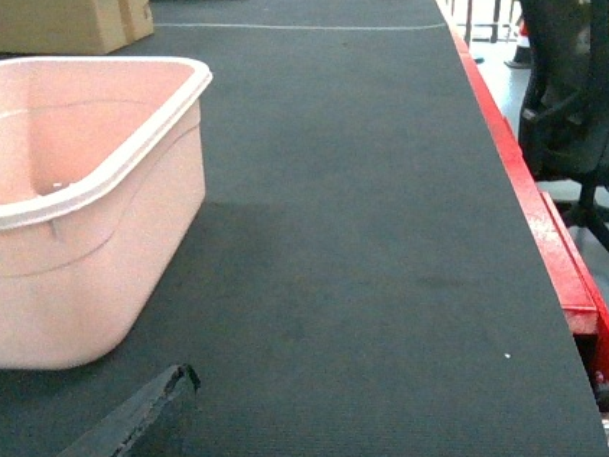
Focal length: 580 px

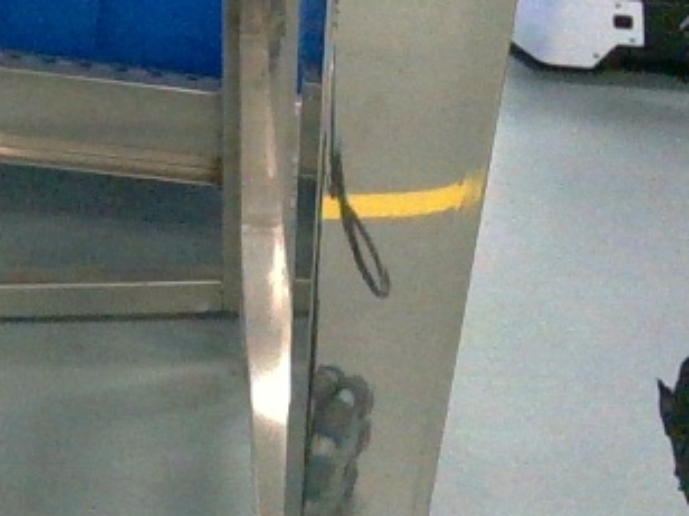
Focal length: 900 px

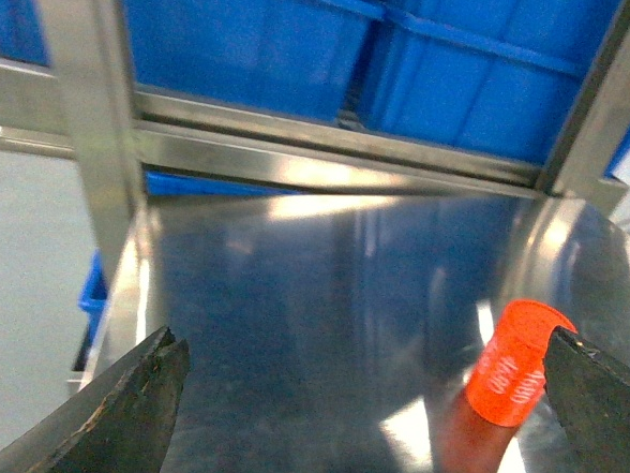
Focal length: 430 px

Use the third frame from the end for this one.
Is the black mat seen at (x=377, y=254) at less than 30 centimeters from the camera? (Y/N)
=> N
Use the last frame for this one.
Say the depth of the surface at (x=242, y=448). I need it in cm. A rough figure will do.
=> 27
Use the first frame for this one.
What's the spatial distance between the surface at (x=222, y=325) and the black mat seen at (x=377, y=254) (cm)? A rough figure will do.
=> 16
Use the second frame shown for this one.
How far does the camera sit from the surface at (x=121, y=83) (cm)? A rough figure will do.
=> 81
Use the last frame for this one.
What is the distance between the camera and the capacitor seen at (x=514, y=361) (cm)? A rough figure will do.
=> 27
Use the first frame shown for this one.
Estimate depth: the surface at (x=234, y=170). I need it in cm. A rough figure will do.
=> 73
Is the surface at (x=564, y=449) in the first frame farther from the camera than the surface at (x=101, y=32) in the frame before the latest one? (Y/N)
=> N
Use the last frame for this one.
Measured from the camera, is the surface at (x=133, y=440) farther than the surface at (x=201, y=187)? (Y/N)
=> N
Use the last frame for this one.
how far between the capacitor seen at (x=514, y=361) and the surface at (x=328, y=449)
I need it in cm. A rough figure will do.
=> 13
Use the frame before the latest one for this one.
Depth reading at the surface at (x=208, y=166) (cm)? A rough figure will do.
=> 88
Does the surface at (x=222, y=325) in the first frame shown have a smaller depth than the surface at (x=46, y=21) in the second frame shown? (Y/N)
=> Y
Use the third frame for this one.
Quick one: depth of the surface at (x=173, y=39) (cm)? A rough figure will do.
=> 55
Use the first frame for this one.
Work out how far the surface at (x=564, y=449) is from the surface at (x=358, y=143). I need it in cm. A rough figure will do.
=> 53
